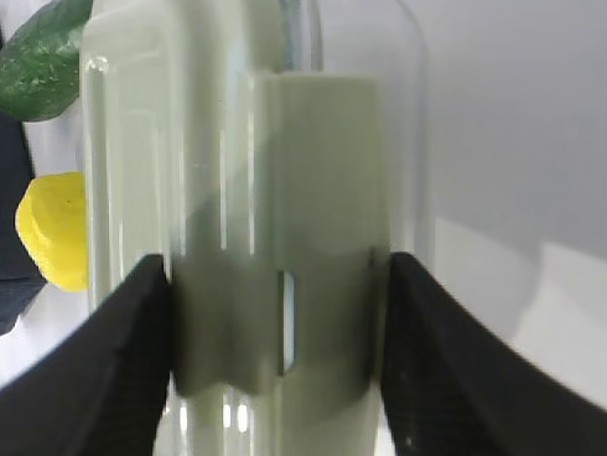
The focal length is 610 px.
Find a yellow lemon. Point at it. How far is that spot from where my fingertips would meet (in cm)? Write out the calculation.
Where the fingertips would meet: pixel (274, 294), depth ≈ 12.1 cm
Yellow lemon: pixel (50, 213), depth ≈ 28.6 cm
Forward = object depth - fingertip depth = 28.6 - 12.1 = 16.5 cm
Right of the fingertips ≈ -10.7 cm
Down from the fingertips ≈ -0.3 cm
Total distance = sqrt(forward^2 + right^2 + down^2) = sqrt(16.5^2 + (-10.7)^2 + (-0.3)^2) = 19.7 cm
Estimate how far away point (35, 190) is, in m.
0.300
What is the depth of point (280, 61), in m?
0.097
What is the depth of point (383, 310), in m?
0.107
